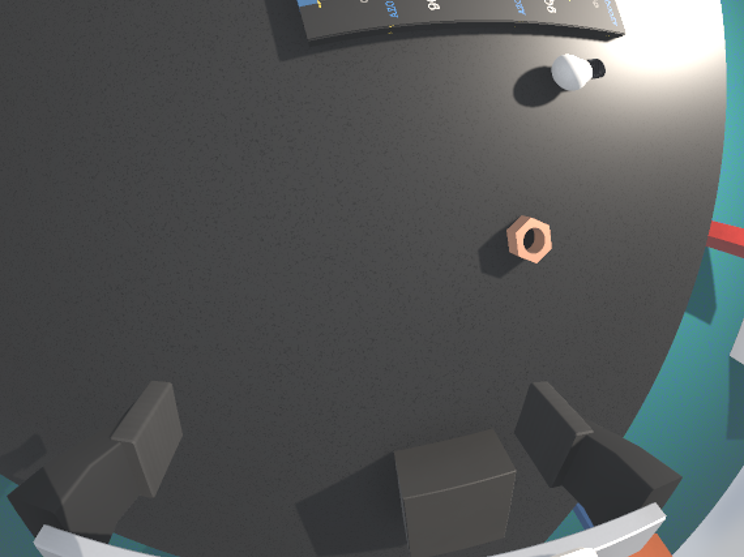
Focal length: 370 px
Give me the range from the camera to the bulb.
(1) 4 inches (2) 6 inches (3) 9 inches
2
need to line the fingers up with the nut, which way, left or right?
(1) right (2) left
1
What lateral correction lines the TCP up with the bulb?
(1) 6 inches left (2) 6 inches right
2
From fingertips to the point at (692, 123), what's the distance?
(1) 14 inches (2) 25 inches
1
Please report the distance between the lens and the nut.
(1) 8 inches (2) 46 inches (3) 14 inches (4) 26 inches
1
Left or right of the gripper: the point at (407, 326)?
(1) right (2) left
1
how far do I still have to push forward to be even with the point at (407, 326)
(1) 5 inches (2) 3 inches
1
As the gripper's camera sees it, which way, up or down, to aim at the bulb?
(1) down (2) up
2
